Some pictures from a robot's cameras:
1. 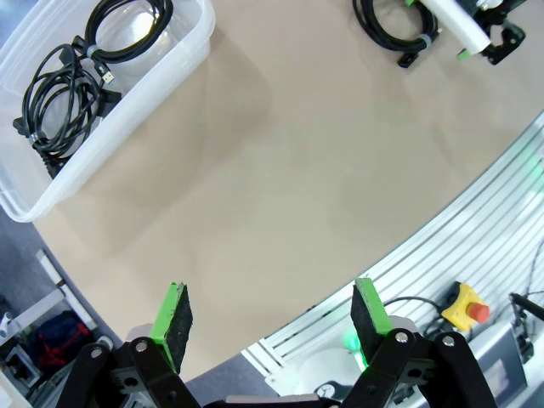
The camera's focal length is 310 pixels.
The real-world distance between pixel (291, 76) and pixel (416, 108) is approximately 17.5 centimetres.
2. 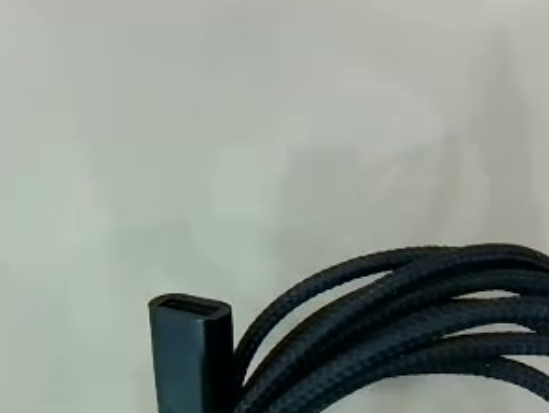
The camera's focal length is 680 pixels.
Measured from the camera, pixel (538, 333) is 12.3 centimetres away.
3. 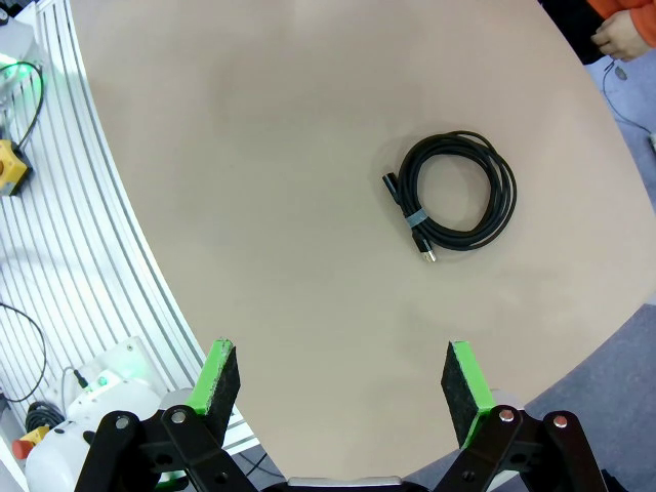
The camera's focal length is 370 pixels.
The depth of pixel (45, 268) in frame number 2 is 21.4 centimetres.
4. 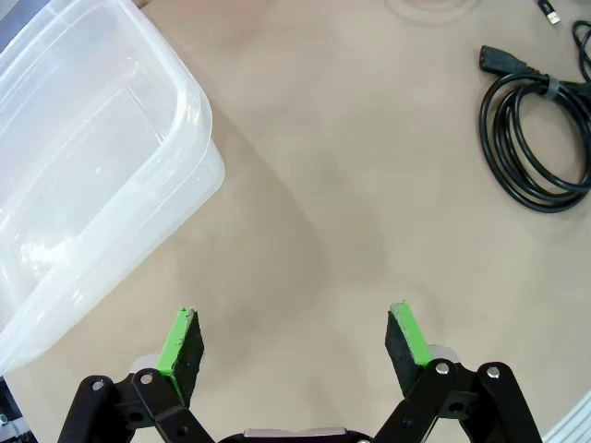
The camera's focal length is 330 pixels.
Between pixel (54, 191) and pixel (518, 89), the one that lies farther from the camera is pixel (54, 191).
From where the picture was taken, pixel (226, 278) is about 24.9 centimetres away.
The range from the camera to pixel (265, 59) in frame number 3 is 37.8 centimetres.
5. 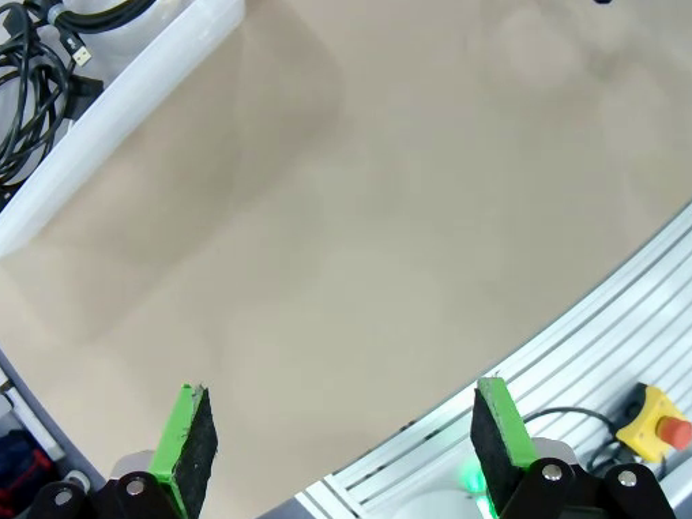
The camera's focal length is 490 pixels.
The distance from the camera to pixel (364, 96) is 37.3 centimetres.
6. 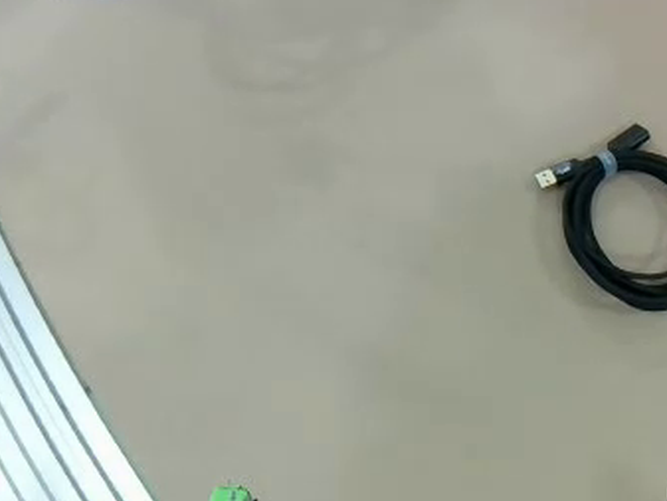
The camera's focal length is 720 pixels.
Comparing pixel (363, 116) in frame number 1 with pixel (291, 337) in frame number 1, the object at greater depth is pixel (291, 337) in frame number 1.
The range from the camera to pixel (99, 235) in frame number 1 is 39.6 centimetres.
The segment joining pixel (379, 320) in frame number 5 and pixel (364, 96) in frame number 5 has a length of 18.0 centimetres.
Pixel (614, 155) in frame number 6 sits 49.8 centimetres from the camera.
